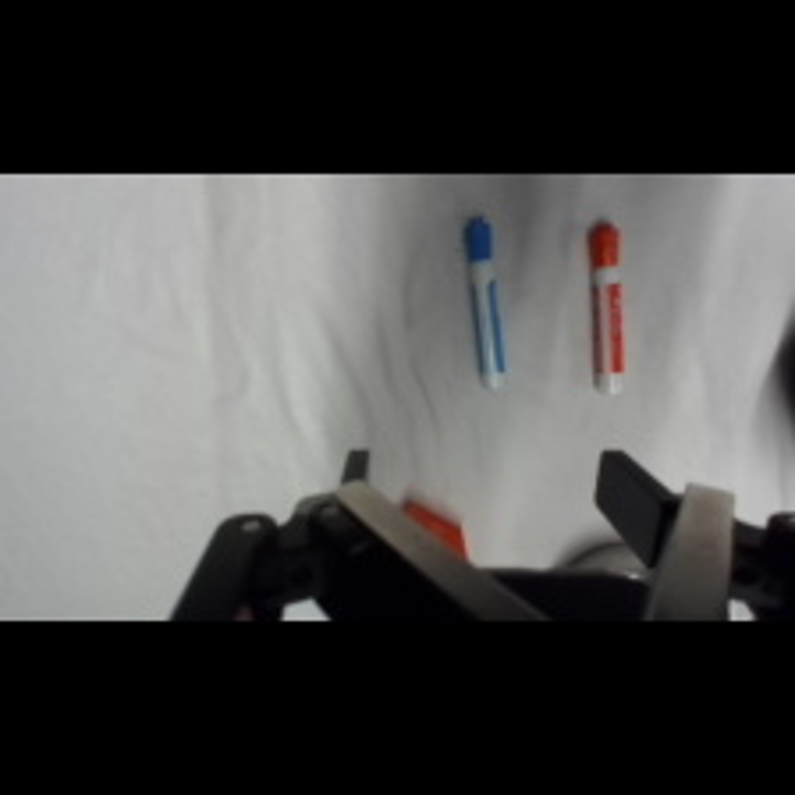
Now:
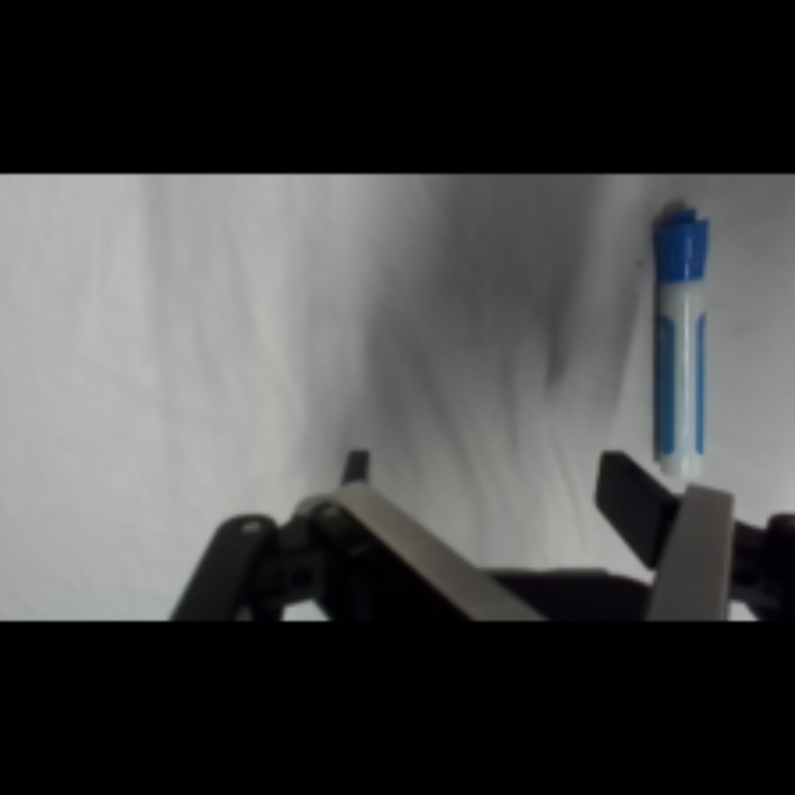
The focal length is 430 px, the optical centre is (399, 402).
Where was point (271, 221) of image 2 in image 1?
[224, 220]
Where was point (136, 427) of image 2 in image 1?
[132, 360]
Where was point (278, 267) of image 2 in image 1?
[229, 250]
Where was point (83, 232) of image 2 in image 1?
[98, 225]
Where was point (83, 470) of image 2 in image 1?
[93, 392]
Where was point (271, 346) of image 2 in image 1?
[225, 303]
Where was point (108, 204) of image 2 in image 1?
[116, 207]
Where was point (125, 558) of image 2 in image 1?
[123, 459]
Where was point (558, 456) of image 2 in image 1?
[418, 378]
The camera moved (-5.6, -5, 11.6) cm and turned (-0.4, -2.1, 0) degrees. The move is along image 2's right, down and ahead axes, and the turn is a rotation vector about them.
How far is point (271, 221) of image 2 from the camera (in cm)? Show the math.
Same point in image 1: (224, 220)
Lens distortion: small
Without the rotation = (224, 220) rotated by (0.4, 2.1, 0) degrees = (242, 219)
Shift in x = 242 - 271 = -29 px
Pixels from centre = 242 - 399 = -157 px
Depth = (focal length * move right - pixels from centre * move ahead) / shift = (430 * (-5.6) - (-157) * 11.6) / (-29) = (-2408 - (-1821.2)) / (-29) = -586.8 / (-29) = 20.2 cm
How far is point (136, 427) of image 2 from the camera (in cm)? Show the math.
Same point in image 1: (132, 360)
Lens distortion: small
Without the rotation = (132, 360) rotated by (0.4, 2.1, 0) degrees = (153, 358)
Shift in y = 358 - 427 = -69 px
Pixels from centre = 358 - 402 = -44 px
Depth = (focal length * move down - pixels from centre * move ahead) / shift = (430 * (-5) - (-44) * 11.6) / (-69) = (-2150 - (-510.4)) / (-69) = -1639.6 / (-69) = 23.8 cm
